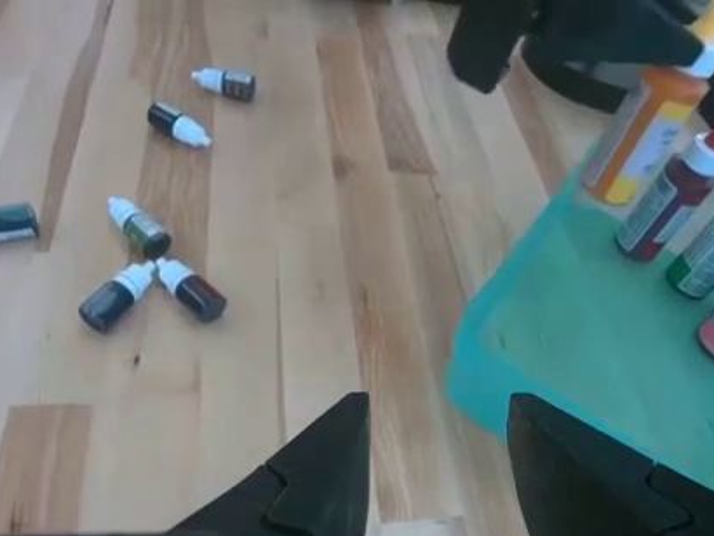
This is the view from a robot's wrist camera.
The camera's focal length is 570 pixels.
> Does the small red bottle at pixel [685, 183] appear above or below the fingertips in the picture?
above
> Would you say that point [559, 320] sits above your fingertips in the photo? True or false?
true
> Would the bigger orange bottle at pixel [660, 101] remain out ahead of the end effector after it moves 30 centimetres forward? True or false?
false
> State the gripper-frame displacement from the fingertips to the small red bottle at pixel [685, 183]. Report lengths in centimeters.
right by 18.8 centimetres / up by 0.7 centimetres / forward by 28.7 centimetres
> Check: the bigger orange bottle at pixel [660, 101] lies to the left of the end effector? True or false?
false
